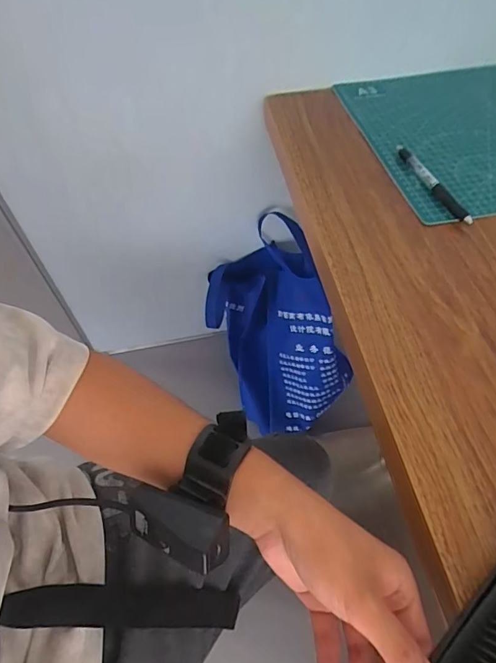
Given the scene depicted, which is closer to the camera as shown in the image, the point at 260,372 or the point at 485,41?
the point at 485,41

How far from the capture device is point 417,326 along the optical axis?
397 mm

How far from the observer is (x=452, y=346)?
1.266 feet

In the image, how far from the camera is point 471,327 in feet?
1.31

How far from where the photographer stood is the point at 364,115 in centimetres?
57.7

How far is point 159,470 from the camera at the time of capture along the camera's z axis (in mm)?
307

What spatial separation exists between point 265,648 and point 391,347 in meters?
0.80

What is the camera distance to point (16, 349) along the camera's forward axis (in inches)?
11.87

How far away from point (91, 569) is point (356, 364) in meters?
0.81

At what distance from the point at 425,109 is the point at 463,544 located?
1.784 ft

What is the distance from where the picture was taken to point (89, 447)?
32.5 centimetres

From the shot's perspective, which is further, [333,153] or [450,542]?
[333,153]

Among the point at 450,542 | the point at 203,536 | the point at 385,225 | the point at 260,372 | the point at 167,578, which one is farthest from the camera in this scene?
the point at 260,372

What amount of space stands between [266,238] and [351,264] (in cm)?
49.1

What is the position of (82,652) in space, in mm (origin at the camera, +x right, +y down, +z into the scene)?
(-135, 262, 343)

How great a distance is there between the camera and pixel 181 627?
16.21 inches

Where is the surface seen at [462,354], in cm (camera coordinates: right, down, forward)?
(18.8, 2.0, 38.2)

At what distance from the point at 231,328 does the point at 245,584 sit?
625 mm

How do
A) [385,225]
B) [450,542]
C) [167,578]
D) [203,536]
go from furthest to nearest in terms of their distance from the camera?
1. [385,225]
2. [167,578]
3. [450,542]
4. [203,536]

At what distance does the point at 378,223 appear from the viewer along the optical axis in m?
0.48

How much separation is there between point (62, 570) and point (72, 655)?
2.61 inches

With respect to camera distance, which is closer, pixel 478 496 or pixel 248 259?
pixel 478 496

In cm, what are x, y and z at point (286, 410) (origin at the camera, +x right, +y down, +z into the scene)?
(9.3, 18.9, 103.4)
